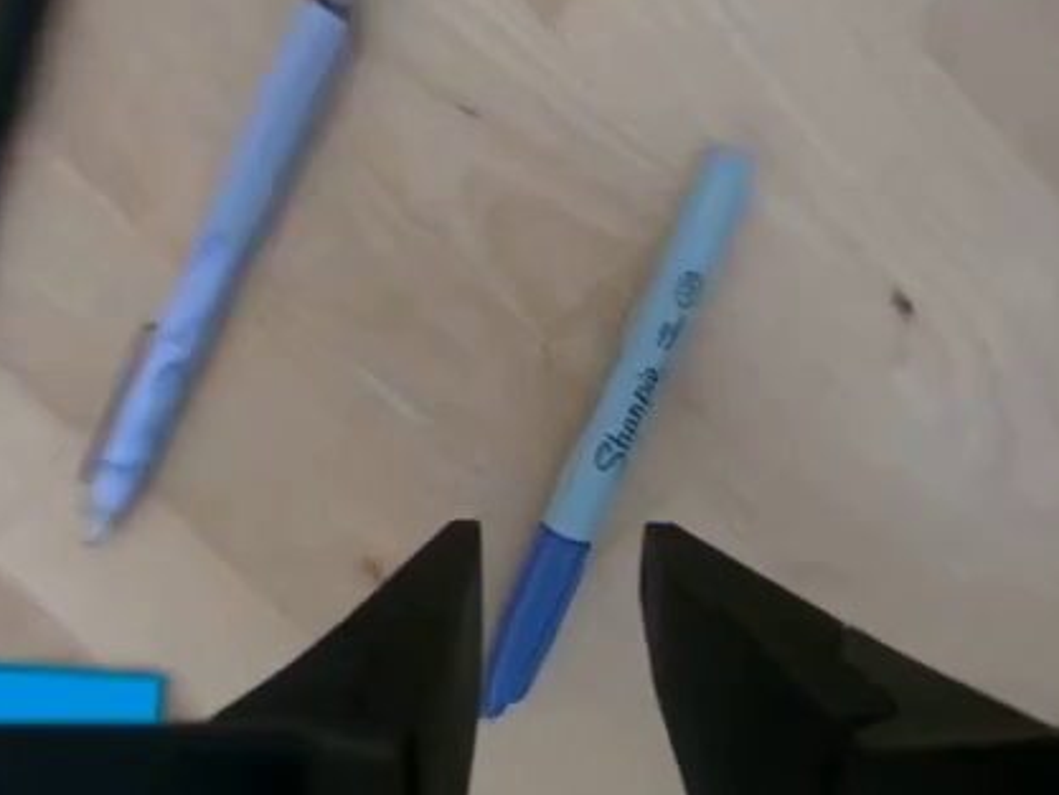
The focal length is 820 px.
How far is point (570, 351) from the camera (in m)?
0.18
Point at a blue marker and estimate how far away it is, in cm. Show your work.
Position in the image: (615, 448)
Endpoints: (485, 718), (739, 153)
Size in the image = sqrt((739 - 485)^2 + (718 - 153)^2) = 619 px
Real size: about 13.8 cm
Depth = focal length * real size / size in the image = 820 * 13.8 / 619 = 18.3 cm
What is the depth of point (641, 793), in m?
0.20
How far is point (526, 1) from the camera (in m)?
0.16
